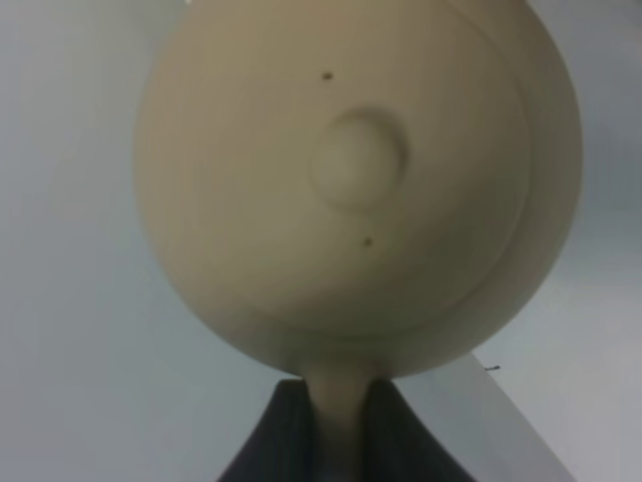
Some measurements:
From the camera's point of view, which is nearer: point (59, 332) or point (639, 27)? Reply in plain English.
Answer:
In the comparison between point (59, 332) and point (639, 27), the closer to the camera is point (639, 27).
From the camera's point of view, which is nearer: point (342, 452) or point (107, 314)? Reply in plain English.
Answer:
In the comparison between point (342, 452) and point (107, 314), the closer to the camera is point (342, 452).
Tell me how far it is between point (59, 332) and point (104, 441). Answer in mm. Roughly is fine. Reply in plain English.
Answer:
Point (104, 441) lies at a distance from point (59, 332) of about 49 millimeters.
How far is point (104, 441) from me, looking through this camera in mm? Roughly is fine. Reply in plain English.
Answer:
The camera sees point (104, 441) at a depth of 257 millimeters.
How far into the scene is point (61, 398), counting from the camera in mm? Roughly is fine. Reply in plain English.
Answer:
Relative to the camera, point (61, 398) sits at a depth of 255 millimeters.
